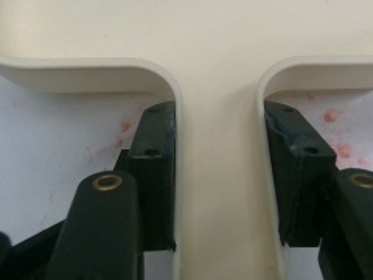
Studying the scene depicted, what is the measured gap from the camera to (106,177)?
75 mm

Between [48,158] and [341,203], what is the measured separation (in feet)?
0.366

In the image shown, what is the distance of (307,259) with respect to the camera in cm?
10.9

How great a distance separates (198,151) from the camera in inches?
4.13

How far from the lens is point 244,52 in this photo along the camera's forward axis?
0.386 feet

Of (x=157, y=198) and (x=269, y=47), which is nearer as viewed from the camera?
(x=157, y=198)

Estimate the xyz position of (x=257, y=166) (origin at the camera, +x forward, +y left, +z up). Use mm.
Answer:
(102, -22, -8)

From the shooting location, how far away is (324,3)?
0.123 m

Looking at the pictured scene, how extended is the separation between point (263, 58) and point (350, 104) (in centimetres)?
4.3

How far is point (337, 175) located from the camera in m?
0.072

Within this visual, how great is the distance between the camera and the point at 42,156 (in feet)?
0.452

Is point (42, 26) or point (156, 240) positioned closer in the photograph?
point (156, 240)

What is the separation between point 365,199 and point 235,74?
0.063m

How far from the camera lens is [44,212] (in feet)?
0.424

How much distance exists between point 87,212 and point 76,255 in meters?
0.011

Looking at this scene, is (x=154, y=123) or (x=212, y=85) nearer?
(x=154, y=123)

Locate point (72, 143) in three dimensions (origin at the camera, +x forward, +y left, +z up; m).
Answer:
(0.138, 0.046, -0.002)
